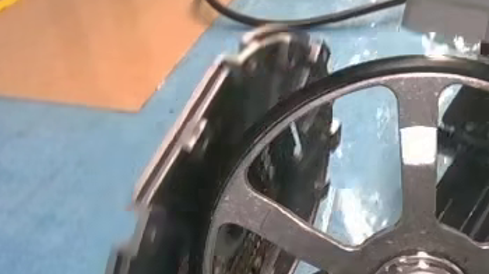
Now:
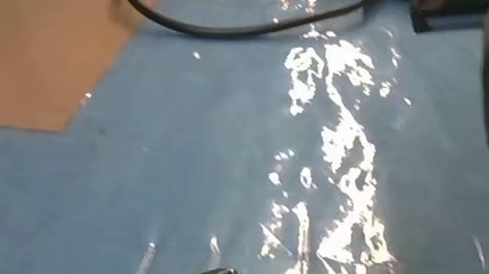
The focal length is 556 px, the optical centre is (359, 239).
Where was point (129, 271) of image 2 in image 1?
hidden
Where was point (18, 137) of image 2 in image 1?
[105, 115]
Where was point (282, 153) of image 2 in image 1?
hidden
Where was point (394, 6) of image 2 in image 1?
out of view
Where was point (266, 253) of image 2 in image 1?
hidden
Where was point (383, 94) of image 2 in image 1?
hidden
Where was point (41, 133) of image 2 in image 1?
[122, 112]
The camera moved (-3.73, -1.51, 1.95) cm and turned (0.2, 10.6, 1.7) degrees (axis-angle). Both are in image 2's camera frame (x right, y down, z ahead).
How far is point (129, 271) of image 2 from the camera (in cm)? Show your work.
Same point in image 1: hidden, so can't triangulate
Estimated depth ~ 20.0 cm
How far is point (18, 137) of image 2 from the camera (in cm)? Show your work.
Same point in image 1: (105, 115)
Lens distortion: too large to triangulate
Estimated depth ~ 24.7 cm
